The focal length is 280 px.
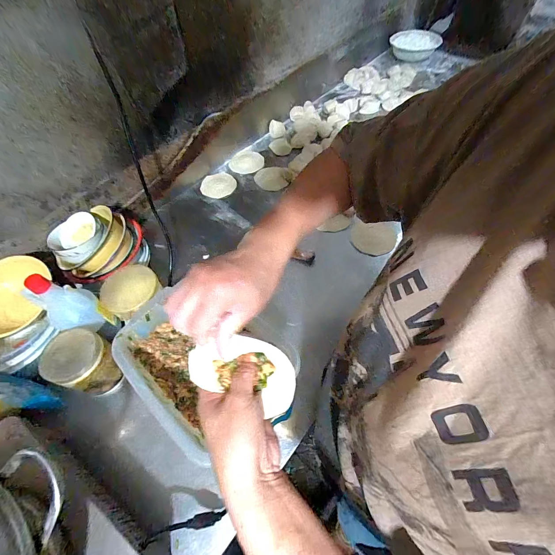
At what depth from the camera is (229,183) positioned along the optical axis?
90.5cm

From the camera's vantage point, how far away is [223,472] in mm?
214

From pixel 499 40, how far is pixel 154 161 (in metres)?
1.685

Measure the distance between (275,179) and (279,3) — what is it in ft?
1.630

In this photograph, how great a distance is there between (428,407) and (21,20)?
0.798 meters

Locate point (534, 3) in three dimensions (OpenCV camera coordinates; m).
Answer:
(1.179, -1.259, 1.301)

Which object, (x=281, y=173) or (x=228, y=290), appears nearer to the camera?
(x=228, y=290)

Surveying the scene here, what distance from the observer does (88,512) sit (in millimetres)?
394

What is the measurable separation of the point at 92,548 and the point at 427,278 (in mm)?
530

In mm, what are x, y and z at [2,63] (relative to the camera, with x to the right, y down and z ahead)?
(-470, -366, 483)

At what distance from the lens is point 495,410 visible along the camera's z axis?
17.5 cm

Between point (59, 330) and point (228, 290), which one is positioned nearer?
point (228, 290)

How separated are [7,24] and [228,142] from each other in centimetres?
57.9

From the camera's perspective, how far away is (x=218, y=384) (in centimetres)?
27.3

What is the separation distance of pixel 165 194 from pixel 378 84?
994 mm

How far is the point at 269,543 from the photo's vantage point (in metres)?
0.196

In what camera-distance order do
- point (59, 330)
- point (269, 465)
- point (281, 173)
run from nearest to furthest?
point (269, 465)
point (59, 330)
point (281, 173)

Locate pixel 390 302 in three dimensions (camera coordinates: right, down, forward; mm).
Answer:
(100, 22, 251)

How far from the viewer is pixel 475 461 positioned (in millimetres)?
171

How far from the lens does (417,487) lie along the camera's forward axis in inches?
7.37

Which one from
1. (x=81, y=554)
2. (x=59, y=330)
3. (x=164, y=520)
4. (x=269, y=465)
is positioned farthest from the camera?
(x=59, y=330)

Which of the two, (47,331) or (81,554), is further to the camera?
(47,331)

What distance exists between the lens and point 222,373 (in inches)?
10.88
